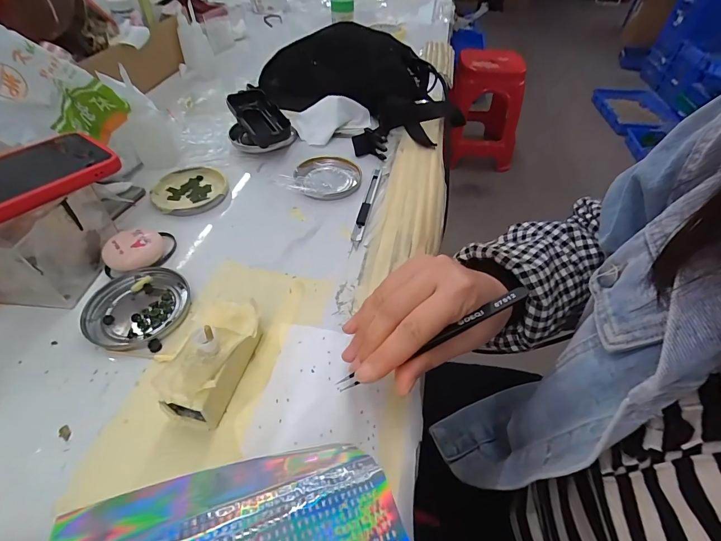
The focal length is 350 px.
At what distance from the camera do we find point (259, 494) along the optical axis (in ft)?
0.48

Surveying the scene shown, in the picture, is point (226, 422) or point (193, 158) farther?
point (193, 158)

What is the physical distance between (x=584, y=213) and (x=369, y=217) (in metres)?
0.22

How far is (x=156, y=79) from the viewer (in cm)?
61.3

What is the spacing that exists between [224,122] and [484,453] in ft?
1.86

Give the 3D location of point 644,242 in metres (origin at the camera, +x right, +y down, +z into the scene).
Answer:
(0.178, -0.017, 0.221)

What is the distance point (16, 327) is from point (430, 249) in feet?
1.18

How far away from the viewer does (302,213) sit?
15.07 inches

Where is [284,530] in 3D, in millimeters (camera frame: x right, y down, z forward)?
(-29, 100, 136)

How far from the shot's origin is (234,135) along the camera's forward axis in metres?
0.49

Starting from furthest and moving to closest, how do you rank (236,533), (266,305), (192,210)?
(192,210), (266,305), (236,533)

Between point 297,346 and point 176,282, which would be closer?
point 297,346

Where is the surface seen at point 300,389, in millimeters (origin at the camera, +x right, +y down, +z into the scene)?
(-43, 85, 254)

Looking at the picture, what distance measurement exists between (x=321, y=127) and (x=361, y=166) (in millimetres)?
124

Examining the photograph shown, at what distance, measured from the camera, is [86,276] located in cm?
31.2

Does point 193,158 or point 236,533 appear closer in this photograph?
point 236,533

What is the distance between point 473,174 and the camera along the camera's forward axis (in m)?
1.77

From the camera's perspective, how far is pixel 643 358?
0.20m

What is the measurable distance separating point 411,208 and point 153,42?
588 mm

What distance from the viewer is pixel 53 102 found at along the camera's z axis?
346 mm

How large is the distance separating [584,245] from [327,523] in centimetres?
31.6

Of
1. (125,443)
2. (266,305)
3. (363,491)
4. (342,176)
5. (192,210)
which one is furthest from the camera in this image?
(342,176)

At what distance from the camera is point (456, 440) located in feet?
1.31
